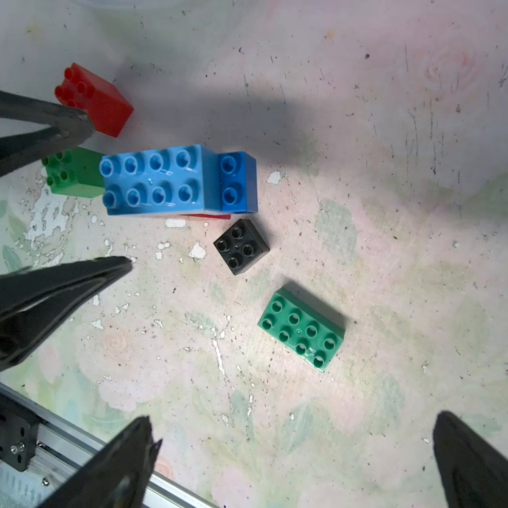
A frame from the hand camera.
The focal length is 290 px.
- Is the black square brick located at x=240, y=246 too wide for a 8 cm grip?
a) Yes b) No
- b) No
- Please say whether the black square brick located at x=240, y=246 appears left or right of the red brick located at x=96, y=101 in the photo.
a) right b) left
- a) right
- In this wrist-camera image, is the dark blue brick located at x=237, y=180 closer to the camera than the green square brick located at x=73, y=172 or farther from it?
a) closer b) farther
- a) closer
- Is the green long brick located at x=299, y=336 skinnier than 6 cm?
a) No b) Yes
- b) Yes
- If the green long brick located at x=299, y=336 stays put, does the light blue long brick located at x=156, y=180 need a nudge closer to the camera or farther from the camera to meet it?
a) closer b) farther
- b) farther
- Compared with the black square brick located at x=240, y=246, which side is the light blue long brick located at x=156, y=180 on in the image, left or right?
a) right b) left
- b) left
- How must the black square brick located at x=240, y=246 translate in the camera frame (left/right, up/down, forward/back) to arrive where the green square brick located at x=73, y=172 is?
a) 15 cm to the left, 6 cm down and 1 cm forward b) 15 cm to the right, 6 cm down and 1 cm forward c) 15 cm to the left, 6 cm up and 1 cm forward d) 15 cm to the right, 6 cm up and 1 cm forward
- c) 15 cm to the left, 6 cm up and 1 cm forward
- Across the image, toward the dark blue brick located at x=237, y=180, which way does the light blue long brick located at x=156, y=180 need to go? Left or right?
a) right b) left
- a) right
